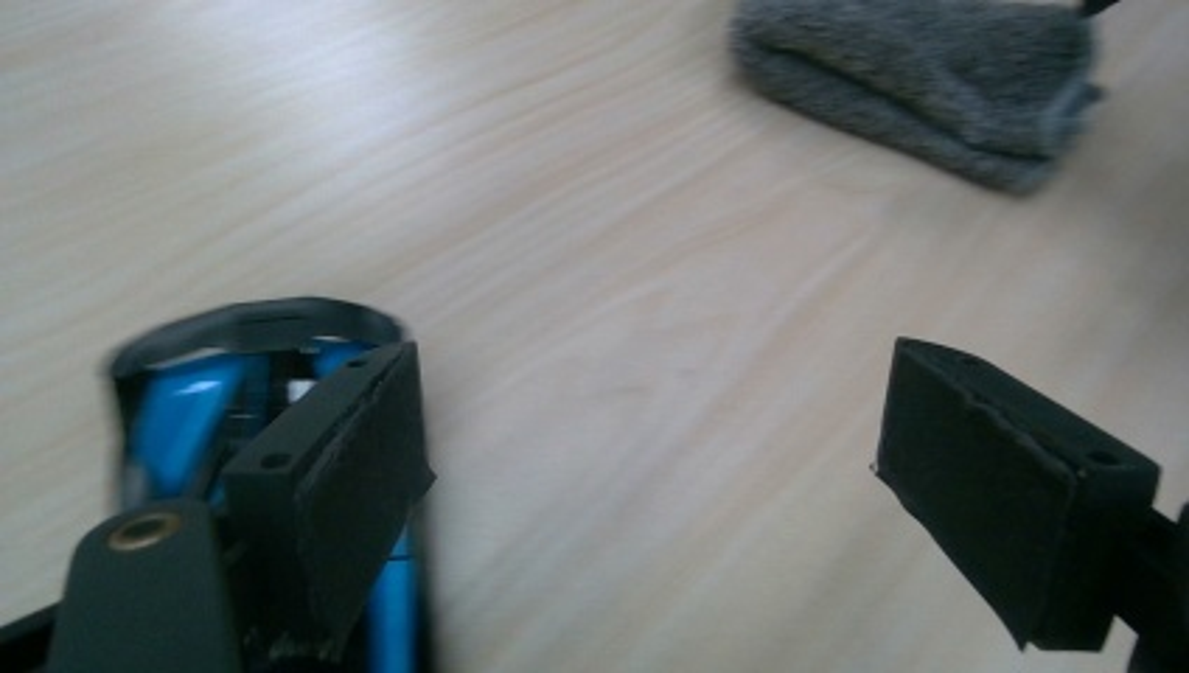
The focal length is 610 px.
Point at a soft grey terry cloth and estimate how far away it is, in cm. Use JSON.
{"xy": [946, 77], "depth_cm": 23.5}
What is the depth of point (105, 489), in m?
0.16
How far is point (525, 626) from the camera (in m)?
0.15
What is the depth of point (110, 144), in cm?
21.4
